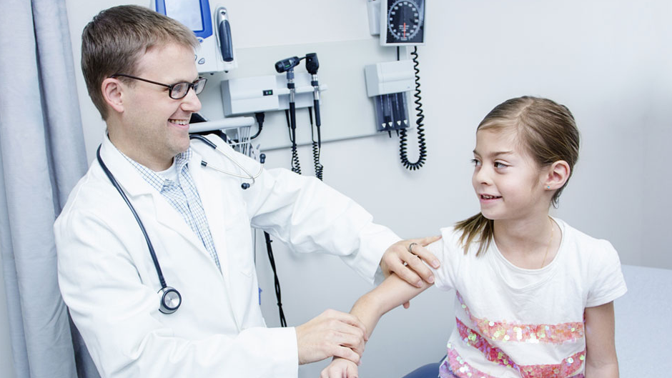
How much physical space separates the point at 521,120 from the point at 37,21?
1171 mm

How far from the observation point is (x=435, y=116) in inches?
82.5

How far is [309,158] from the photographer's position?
1860 millimetres

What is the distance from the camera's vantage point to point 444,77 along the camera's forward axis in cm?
208

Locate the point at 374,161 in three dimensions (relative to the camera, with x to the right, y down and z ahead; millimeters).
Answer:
(147, -103, 1996)

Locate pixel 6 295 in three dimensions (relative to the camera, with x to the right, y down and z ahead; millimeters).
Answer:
(-905, 292, 1446)

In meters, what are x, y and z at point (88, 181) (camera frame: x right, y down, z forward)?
(-0.54, -0.02, 1.15)

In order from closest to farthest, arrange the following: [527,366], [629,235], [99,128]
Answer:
[527,366] → [99,128] → [629,235]

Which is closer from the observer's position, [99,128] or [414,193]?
[99,128]

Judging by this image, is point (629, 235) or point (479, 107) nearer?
point (479, 107)

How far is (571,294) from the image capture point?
1108 mm

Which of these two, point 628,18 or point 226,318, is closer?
point 226,318

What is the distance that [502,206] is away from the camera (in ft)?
3.60

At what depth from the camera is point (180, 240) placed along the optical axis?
116 centimetres

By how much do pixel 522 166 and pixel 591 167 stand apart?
163 cm

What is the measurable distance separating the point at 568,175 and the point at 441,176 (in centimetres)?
103

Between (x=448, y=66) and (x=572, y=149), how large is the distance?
1.04 metres

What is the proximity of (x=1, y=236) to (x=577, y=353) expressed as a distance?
142cm

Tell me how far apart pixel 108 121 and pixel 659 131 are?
244cm

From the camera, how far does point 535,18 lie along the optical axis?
7.31 ft

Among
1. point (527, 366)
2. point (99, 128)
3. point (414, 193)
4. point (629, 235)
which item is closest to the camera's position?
point (527, 366)

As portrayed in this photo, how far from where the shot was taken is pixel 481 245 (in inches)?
47.6

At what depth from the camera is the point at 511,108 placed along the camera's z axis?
1.12 m
